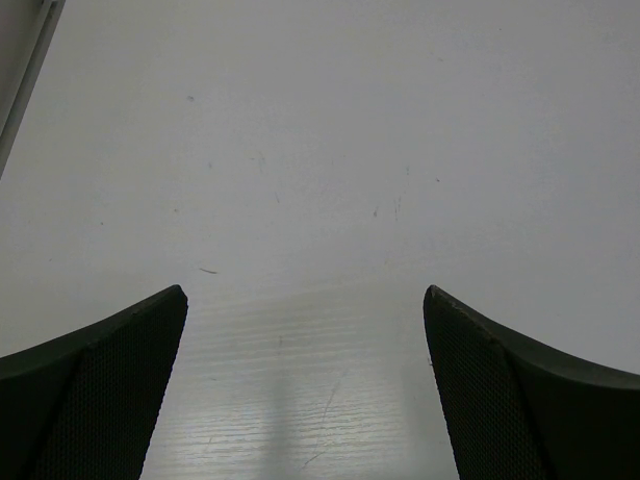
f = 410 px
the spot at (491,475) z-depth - 3 inches
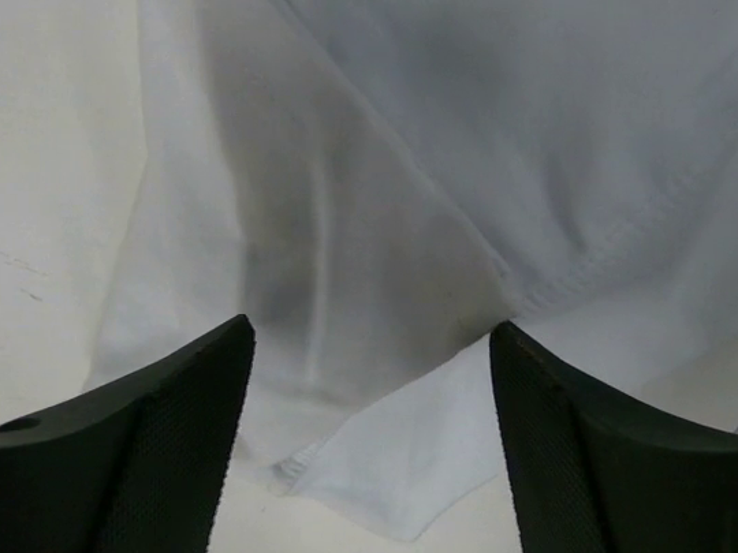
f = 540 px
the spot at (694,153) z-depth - 6 inches
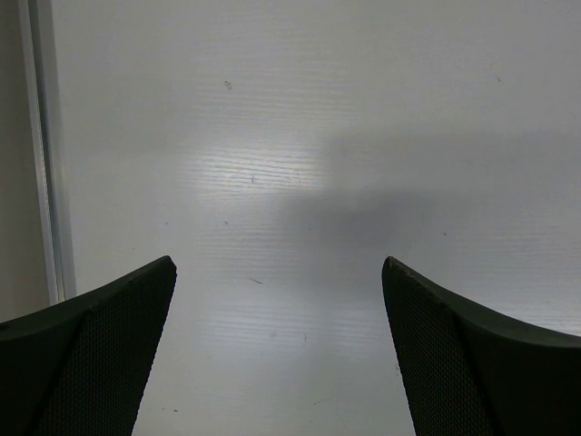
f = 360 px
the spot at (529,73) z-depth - 11 inches
